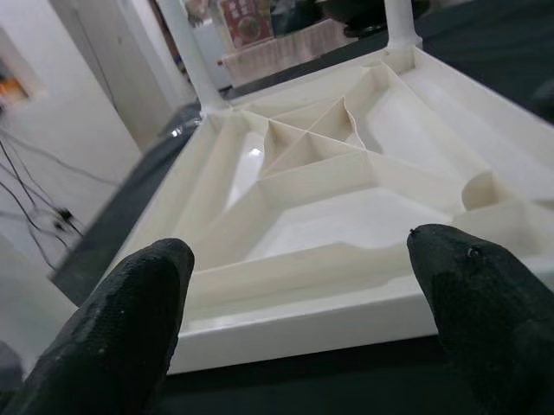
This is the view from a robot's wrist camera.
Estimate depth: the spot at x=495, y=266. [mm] About 70 mm.
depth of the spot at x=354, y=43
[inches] About 31.2 in.
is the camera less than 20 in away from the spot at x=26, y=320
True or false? true
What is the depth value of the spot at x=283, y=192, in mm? That's 311 mm.
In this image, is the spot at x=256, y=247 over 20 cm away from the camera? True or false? true
